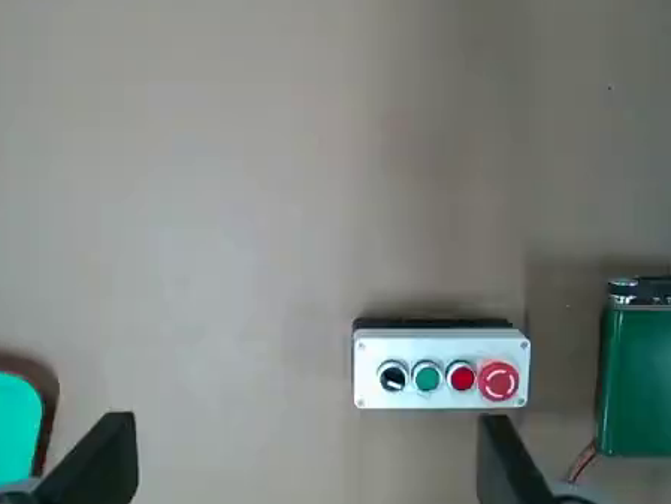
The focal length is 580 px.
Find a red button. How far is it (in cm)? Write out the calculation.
Position in the image: (496, 377)
Edges: (480, 377), (517, 386)
Size in the image = √((517 - 480)² + (386 - 377)²) = 38 px
Actual size ≈ 3.5 cm
Depth = focal length × actual size / size in the image = 580 × 3.5 / 38 = 53.4 cm
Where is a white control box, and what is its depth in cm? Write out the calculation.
Position in the image: (407, 368)
Edges: (353, 368), (528, 368)
Size in the image = 528 - 353 = 175 px
Actual size ≈ 16.9 cm
Depth = focal length × actual size / size in the image = 580 × 16.9 / 175 = 56.0 cm
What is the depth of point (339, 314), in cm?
62.1
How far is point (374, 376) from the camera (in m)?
0.559
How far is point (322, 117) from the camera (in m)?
0.589
